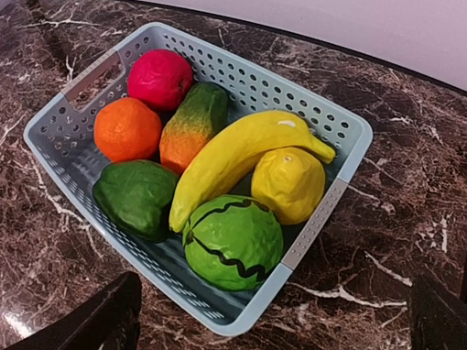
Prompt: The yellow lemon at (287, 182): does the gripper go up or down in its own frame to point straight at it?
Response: In the end effector's frame, pointing straight at the yellow lemon at (287, 182) requires the gripper to move down.

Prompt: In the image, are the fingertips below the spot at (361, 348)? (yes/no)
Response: No.

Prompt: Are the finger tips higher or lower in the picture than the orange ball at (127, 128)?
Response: The finger tips are lower in the picture.

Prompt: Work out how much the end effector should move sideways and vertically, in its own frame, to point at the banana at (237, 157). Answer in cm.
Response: Aligning the claw with the banana at (237, 157) in the end effector's frame takes 3.3 cm to the left and 4.5 cm down.

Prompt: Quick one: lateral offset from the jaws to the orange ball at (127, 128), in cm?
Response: It's 14.3 cm to the left.

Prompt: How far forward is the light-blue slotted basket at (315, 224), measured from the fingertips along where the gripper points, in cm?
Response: About 10.9 cm.

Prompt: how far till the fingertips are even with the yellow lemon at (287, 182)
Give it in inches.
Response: Estimated 5.7 in.

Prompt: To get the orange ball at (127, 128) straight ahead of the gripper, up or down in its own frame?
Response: To aim directly at the orange ball at (127, 128), the end effector must shift, in its own frame, down.

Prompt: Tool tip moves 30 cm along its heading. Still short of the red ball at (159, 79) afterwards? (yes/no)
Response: no

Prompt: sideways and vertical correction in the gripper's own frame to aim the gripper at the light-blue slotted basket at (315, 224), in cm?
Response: It's 2.9 cm to the right and 6.4 cm down in the gripper's frame.

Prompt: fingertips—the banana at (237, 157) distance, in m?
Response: 0.183 m away.

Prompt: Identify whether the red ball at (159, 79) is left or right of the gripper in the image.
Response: I'd say left.

